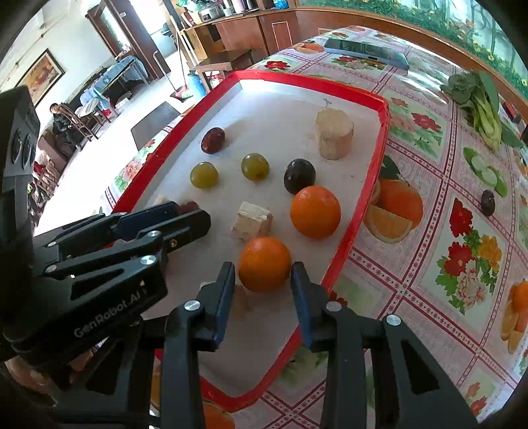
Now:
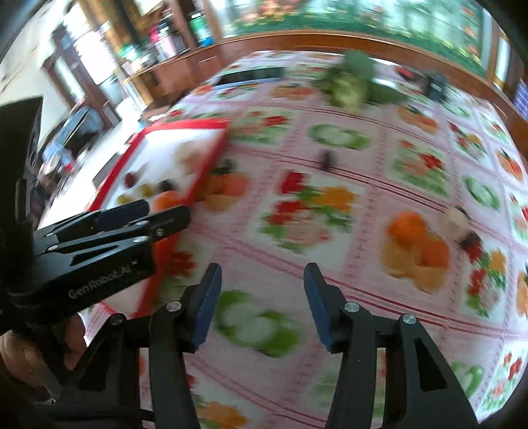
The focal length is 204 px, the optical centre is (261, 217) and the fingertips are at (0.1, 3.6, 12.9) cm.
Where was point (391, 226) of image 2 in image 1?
[512, 291]
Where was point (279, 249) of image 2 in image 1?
[448, 306]
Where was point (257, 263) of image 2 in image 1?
[427, 321]
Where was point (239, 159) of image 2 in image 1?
[400, 161]
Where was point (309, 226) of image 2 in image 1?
[474, 281]
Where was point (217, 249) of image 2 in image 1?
[385, 297]
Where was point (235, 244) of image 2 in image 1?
[408, 293]
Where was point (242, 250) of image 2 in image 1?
[415, 303]
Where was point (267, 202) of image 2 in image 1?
[441, 240]
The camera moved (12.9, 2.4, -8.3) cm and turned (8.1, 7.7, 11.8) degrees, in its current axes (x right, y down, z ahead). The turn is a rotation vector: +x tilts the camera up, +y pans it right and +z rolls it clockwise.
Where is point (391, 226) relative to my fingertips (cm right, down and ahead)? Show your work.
Same point in image 1: (512, 291)
Lens distortion: too large to triangulate
Depth ≈ 17.4 cm
Right of the camera ≈ 13.0 cm
Down from the camera ≈ 0.9 cm
From the fingertips = (right, down, depth) − fingertips = (13.0, 0.9, 17.4) − (0.1, 3.6, 12.9) = (12.9, -2.7, 4.5) cm
Between the fingers? no
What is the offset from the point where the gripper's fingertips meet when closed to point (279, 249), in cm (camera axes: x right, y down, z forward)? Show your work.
Same point in image 1: (448, 306)
Lens distortion: too large to triangulate
Depth ≈ 19.0 cm
Right of the camera = (x − centre x) × depth ÷ focal length = (279 − 261) × 19.0 ÷ 204 = 1.7 cm
Down from the camera = (y − centre y) × depth ÷ focal length = (249 − 217) × 19.0 ÷ 204 = 3.0 cm
From the fingertips = (right, down, depth) − fingertips = (1.7, 3.0, 19.0) − (0.1, 3.6, 12.9) = (1.6, -0.6, 6.1) cm
Between the fingers? no
